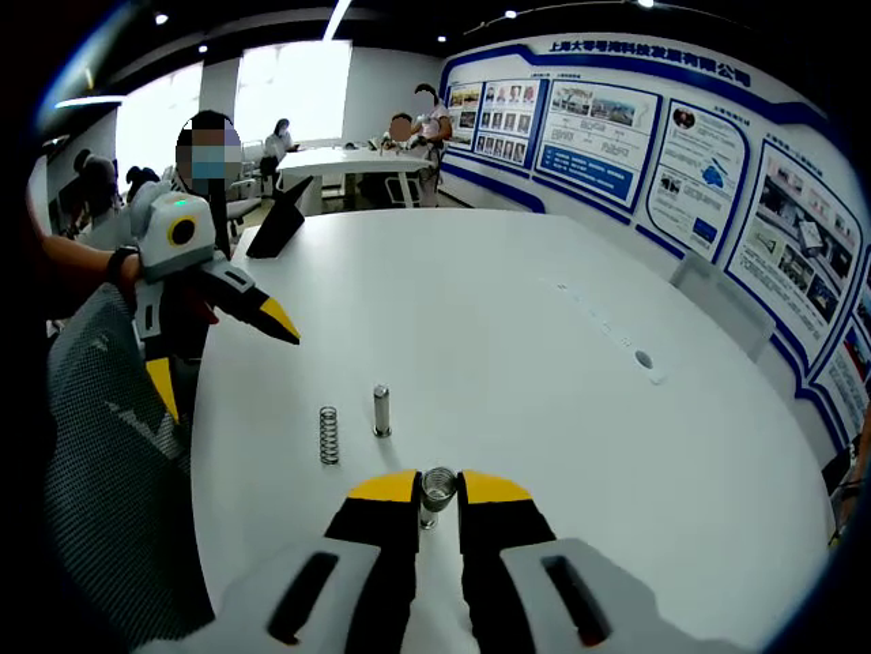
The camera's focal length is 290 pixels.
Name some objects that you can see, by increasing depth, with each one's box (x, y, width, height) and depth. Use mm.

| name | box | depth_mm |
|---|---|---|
| silver metal pin | [373, 384, 19, 53] | 205 |
| white power strip | [544, 281, 121, 105] | 383 |
| wall poster | [536, 80, 125, 130] | 1667 |
| white chair | [384, 174, 38, 33] | 2071 |
| wall poster | [474, 79, 66, 87] | 2386 |
| white chair | [241, 140, 23, 24] | 2740 |
| wall poster | [448, 83, 34, 67] | 2911 |

